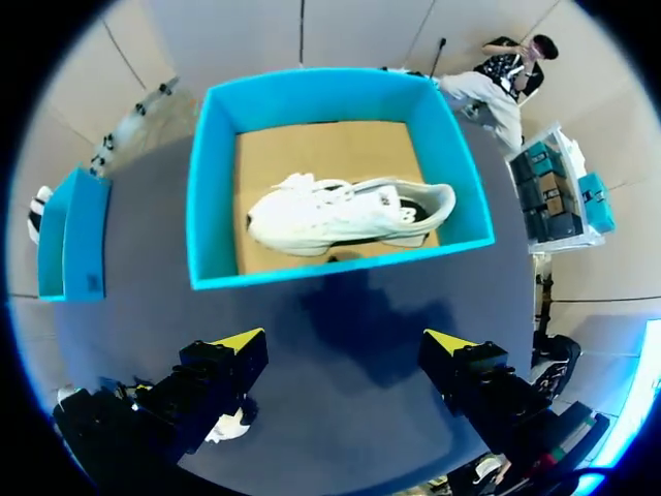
The depth of the surface at (203, 358) is 6.4 cm.
A string stretched from the surface at (172, 158) to the surface at (208, 122) would measure 20.9 cm.
The depth of the surface at (337, 327) is 34.1 cm.
In this image, the depth of the surface at (184, 159) is roughly 33.1 cm.
Depth comparison of the surface at (208, 122) and the surface at (482, 277): the farther is the surface at (482, 277).
